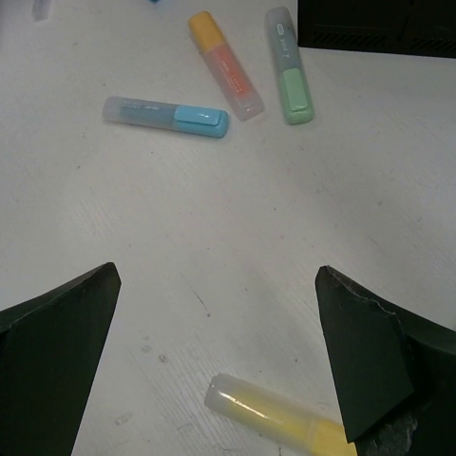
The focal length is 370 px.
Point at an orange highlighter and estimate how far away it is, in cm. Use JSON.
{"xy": [245, 102], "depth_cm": 32.1}
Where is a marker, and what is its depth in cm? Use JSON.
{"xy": [186, 119], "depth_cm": 31.9}
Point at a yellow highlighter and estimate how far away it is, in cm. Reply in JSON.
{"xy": [241, 401], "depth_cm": 25.8}
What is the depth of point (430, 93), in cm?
30.6
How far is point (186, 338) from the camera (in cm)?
28.5
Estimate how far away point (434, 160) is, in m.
0.29
